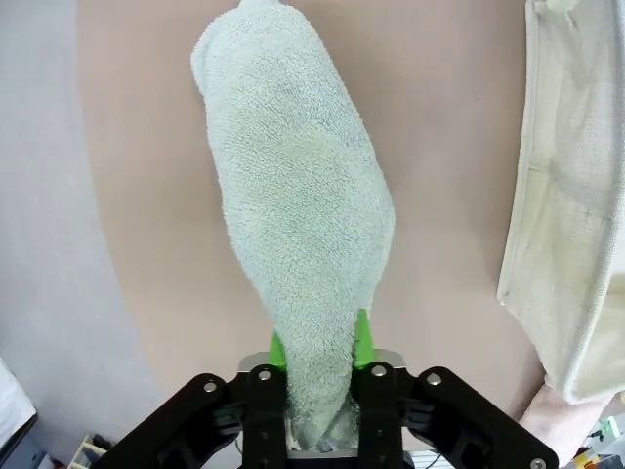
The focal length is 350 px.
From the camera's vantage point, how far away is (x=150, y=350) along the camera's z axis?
38.3 centimetres

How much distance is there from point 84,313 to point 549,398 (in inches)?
81.70

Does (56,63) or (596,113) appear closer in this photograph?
(596,113)

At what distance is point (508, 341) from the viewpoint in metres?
0.33

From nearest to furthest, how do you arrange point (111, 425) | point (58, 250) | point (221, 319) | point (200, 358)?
point (221, 319)
point (200, 358)
point (58, 250)
point (111, 425)

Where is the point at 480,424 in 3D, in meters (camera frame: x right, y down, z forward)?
(0.048, 0.052, 0.082)

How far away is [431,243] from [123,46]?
30.9cm

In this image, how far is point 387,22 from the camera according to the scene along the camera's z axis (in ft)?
0.70

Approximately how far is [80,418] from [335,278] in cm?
340.7

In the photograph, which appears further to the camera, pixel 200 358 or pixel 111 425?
pixel 111 425

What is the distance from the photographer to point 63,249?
1488 mm

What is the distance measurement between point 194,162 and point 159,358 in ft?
0.83

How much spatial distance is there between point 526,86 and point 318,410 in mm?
260

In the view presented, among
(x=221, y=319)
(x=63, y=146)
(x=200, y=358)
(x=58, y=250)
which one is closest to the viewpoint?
(x=221, y=319)

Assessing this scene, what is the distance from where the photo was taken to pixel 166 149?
10.72 inches

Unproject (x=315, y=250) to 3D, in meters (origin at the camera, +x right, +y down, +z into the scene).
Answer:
(0.002, 0.005, 0.134)

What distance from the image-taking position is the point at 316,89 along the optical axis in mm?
165

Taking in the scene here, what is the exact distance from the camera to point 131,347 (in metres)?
1.74

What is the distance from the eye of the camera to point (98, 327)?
1709 mm

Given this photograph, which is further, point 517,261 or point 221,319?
point 221,319

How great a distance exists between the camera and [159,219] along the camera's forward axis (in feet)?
0.99

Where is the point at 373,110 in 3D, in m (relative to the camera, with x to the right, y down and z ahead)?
(0.045, -0.093, 0.245)

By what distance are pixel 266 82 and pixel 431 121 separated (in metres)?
0.14
